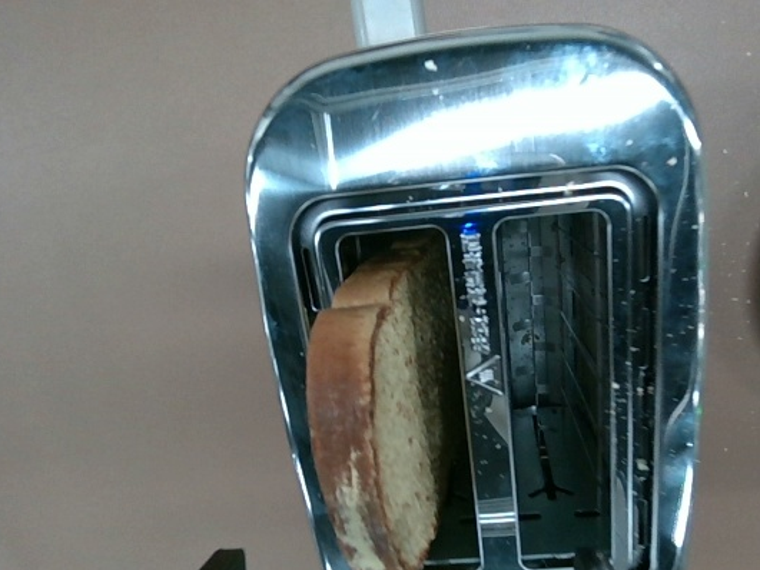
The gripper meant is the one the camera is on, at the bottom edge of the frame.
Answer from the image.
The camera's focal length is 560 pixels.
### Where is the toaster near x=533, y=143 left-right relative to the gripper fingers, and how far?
Just about 3.6 centimeters to the right.

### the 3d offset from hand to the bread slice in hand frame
0.9 centimeters to the left, 5.3 centimeters up and 0.4 centimeters forward, gripper frame.

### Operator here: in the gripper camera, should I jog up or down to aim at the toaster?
It has to go up to point at the toaster.

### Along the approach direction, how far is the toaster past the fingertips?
About 1.4 centimeters.

